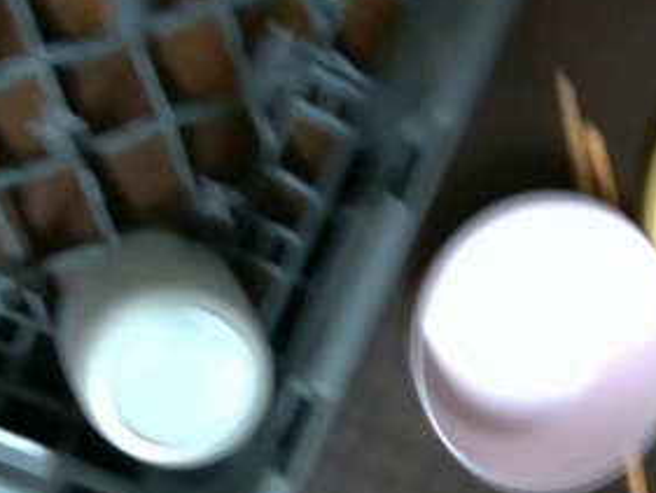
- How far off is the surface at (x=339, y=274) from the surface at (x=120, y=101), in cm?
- Roughly 12.2 centimetres in a straight line.
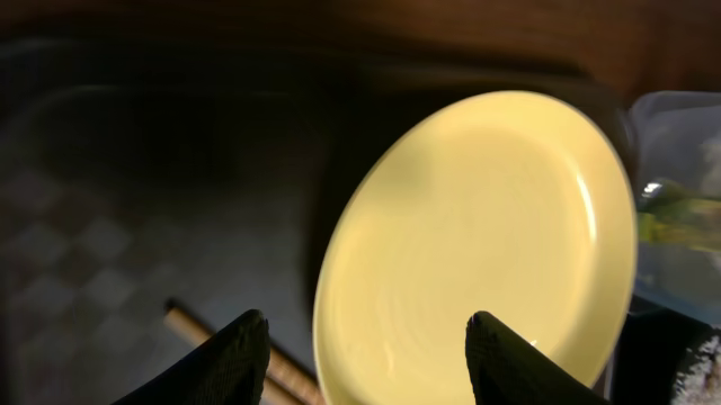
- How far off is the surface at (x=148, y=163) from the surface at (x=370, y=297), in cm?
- Roughly 10.4 centimetres in a straight line.
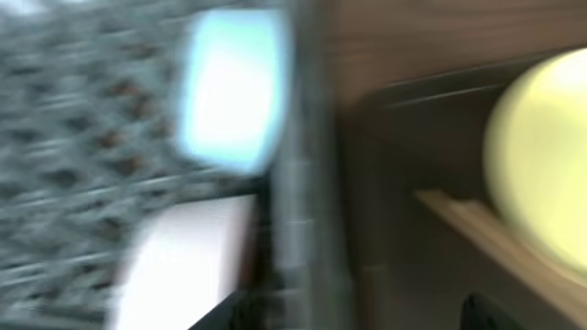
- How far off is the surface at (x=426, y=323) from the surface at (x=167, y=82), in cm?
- Roughly 29.4 centimetres in a straight line.
